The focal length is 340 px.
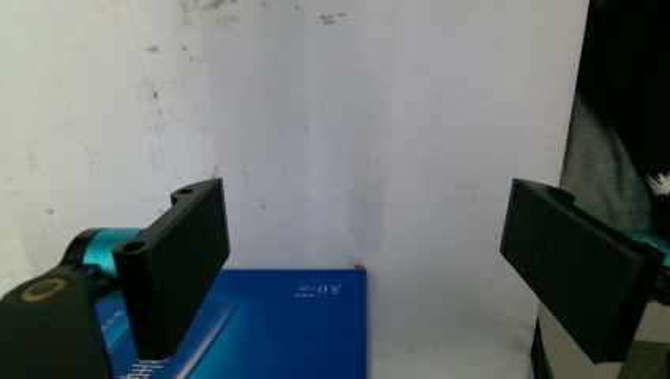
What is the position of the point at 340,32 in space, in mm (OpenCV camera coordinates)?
(4, -106, 230)

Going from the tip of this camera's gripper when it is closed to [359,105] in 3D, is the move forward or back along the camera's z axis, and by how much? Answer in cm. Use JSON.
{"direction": "forward", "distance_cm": 13.1}

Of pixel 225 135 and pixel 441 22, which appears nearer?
pixel 441 22

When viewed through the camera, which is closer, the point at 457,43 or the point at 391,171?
the point at 457,43

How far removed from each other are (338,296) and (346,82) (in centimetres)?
15.3

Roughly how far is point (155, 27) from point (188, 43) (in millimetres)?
25

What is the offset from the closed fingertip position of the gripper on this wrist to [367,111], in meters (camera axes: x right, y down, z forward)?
(0.013, -0.063, 0.132)

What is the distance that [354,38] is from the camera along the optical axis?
0.230 m

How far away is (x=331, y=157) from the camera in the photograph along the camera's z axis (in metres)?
0.258

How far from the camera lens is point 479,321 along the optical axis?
0.967 ft

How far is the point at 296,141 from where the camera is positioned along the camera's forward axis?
0.840ft

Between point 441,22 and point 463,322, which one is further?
point 463,322

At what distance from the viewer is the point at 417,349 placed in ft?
1.013

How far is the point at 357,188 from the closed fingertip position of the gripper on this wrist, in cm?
15.2

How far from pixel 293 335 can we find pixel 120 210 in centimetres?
18.5

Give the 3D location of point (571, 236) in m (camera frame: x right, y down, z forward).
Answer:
(0.055, 0.011, 0.079)

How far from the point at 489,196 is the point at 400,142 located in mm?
79

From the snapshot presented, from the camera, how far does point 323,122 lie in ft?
0.820

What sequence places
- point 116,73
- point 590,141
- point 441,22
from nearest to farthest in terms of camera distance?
point 441,22, point 116,73, point 590,141

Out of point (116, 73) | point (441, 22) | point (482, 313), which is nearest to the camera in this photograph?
point (441, 22)

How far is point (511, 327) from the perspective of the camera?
294 millimetres

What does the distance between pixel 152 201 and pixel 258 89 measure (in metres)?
0.131

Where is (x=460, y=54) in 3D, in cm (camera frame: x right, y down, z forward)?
(8.4, -9.1, 22.8)

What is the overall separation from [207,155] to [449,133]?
18.2 cm

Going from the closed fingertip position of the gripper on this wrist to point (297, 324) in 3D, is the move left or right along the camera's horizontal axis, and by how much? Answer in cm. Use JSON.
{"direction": "left", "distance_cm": 3.4}

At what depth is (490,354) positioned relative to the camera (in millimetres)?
305

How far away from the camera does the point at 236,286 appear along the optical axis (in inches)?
10.67
